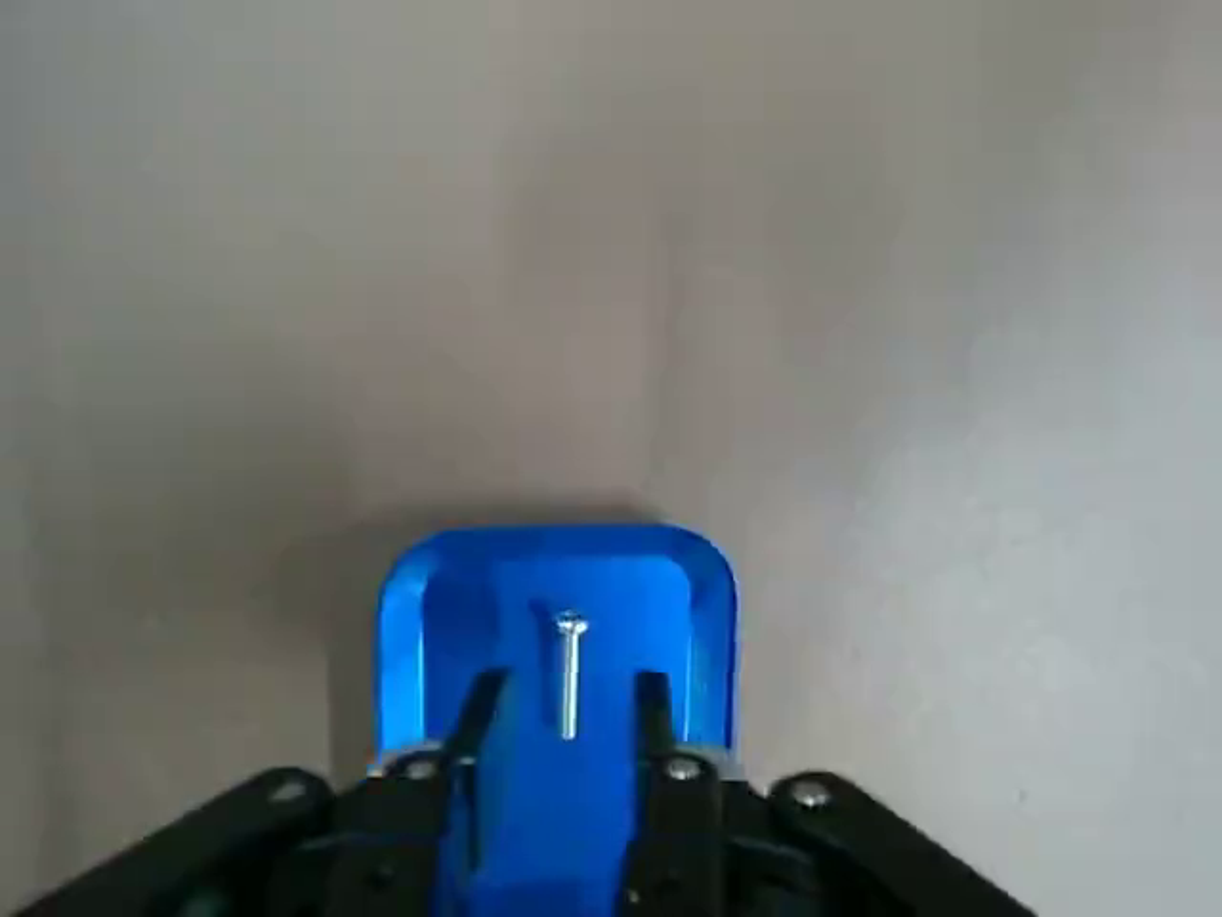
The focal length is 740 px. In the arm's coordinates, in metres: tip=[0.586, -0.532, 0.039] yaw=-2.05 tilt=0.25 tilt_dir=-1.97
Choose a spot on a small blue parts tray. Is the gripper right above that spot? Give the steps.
Small blue parts tray: at (552, 595)
Where the gripper would land: (559, 673)
Gap right in the image ≈ -0.001 m
Gap up in the image ≈ 0.019 m
Image right, in the arm's axes = (cos(yaw), sin(yaw)) = (cos(-2.05), sin(-2.05)) = (-0.461, -0.887)
Image up, in the arm's axes = (-sin(yaw), cos(yaw)) = (0.887, -0.461)
Move = gap right · image right + gap up · image up = -0.001 · (-0.461, -0.887) + 0.019 · (0.887, -0.461) = (0.017, -0.008) m
Goal = tip + move = (0.586, -0.532) + (0.017, -0.008) = (0.603, -0.540) m
Length of the move = √(0.017² + (-0.008)²) = 0.019 m
Lined up (within 0.02 m)? 0.019 < 0.02, so yes
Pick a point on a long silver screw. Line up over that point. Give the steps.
Long silver screw: at (568, 675)
Where the gripper would land: (559, 673)
Gap right in the image ≈ 0.002 m
Gap up in the image ≈ -0.001 m
Image right, in the arm's axes = (cos(yaw), sin(yaw)) = (cos(-2.05), sin(-2.05)) = (-0.461, -0.887)
Image up, in the arm's axes = (-sin(yaw), cos(yaw)) = (0.887, -0.461)
Move = gap right · image right + gap up · image up = 0.002 · (-0.461, -0.887) + (-0.001) · (0.887, -0.461) = (-0.002, -0.001) m
Goal = tip + move = (0.586, -0.532) + (-0.002, -0.001) = (0.584, -0.533) m
Length of the move = √((-0.002)² + (-0.001)²) = 0.002 m
Lined up before moving (within 0.02 m)? 0.002 < 0.02, so yes
